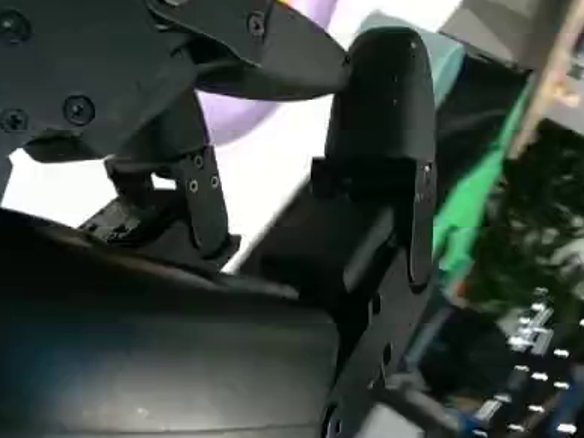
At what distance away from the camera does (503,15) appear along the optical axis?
224.9cm

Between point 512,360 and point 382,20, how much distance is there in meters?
2.941

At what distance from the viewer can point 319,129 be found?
24.83 inches

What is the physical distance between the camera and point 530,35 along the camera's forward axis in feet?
7.310

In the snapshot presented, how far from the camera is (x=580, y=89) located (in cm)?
250.0

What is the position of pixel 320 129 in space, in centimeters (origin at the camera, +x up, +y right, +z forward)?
(9.7, 3.2, 63.5)

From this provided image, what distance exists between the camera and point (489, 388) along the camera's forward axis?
319.1 centimetres

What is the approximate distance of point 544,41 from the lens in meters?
2.209

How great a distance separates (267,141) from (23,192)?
0.249 meters

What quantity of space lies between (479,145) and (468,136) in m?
0.027

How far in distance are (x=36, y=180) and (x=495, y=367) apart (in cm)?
321.3

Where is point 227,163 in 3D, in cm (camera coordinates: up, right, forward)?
(4.7, -5.4, 50.5)

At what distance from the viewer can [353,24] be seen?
573 millimetres

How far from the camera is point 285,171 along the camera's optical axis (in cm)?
61.8

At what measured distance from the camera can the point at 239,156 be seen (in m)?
0.518

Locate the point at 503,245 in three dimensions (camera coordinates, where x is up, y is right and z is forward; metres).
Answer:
(-0.199, 1.582, 4.322)
